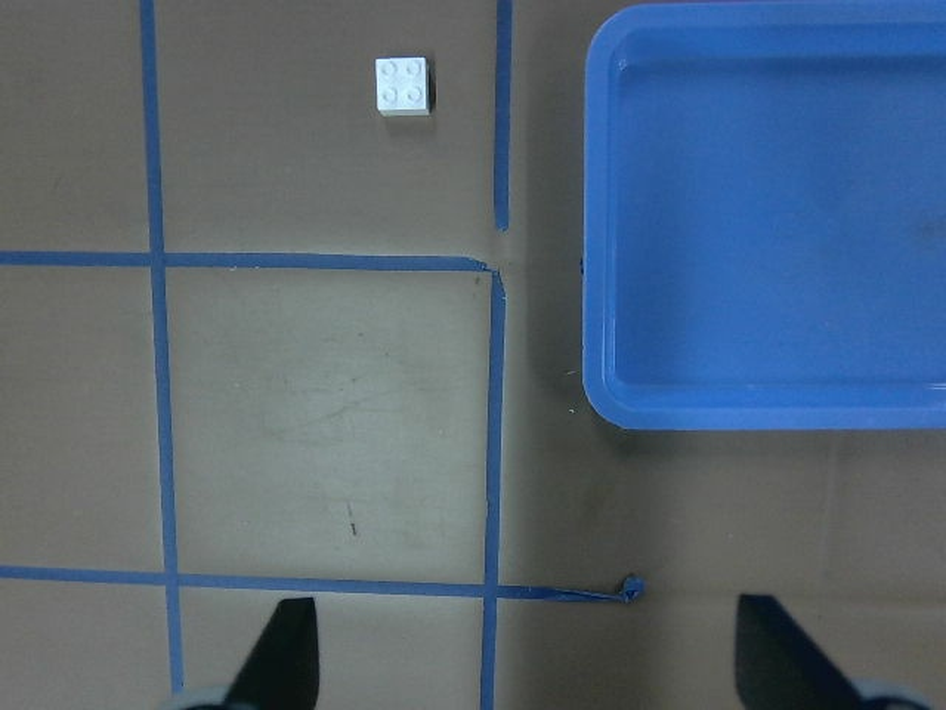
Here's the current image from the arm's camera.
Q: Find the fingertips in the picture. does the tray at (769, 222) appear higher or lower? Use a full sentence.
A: The tray at (769, 222) is higher in the picture.
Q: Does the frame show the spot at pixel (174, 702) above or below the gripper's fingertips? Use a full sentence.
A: In the frame, the spot at pixel (174, 702) is below the gripper's fingertips.
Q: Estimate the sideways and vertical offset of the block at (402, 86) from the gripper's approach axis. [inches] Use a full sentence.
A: Aligning the claw with the block at (402, 86) in the end effector's frame takes 2.4 inches to the left and 8.0 inches up.
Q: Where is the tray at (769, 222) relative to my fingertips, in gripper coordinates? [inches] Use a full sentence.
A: The hand-frame displacement from the fingertips to the tray at (769, 222) is 7.2 inches to the right, 4.6 inches up and 12.2 inches forward.
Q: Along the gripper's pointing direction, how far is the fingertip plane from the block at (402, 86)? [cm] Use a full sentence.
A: The block at (402, 86) lies ahead of the gripper tips, along the gripper axis, by 31.0 centimeters.
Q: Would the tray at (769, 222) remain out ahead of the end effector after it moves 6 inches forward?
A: Yes.
